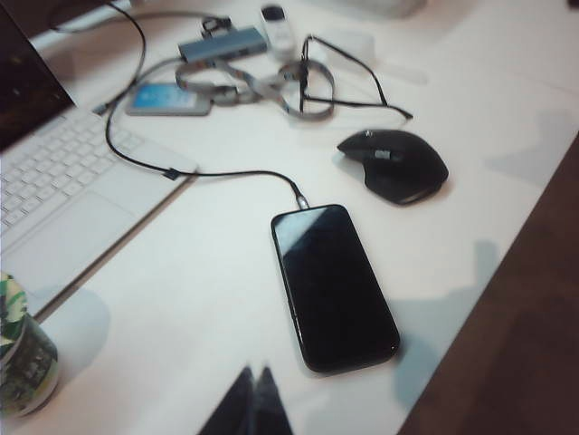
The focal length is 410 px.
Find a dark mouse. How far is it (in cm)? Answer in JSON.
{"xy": [404, 171], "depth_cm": 42.7}
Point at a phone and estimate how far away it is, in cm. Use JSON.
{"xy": [346, 331], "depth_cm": 34.3}
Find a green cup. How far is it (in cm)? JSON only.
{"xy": [29, 362], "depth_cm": 28.3}
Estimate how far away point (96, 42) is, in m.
0.657
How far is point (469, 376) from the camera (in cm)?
105.5
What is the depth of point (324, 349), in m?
0.333
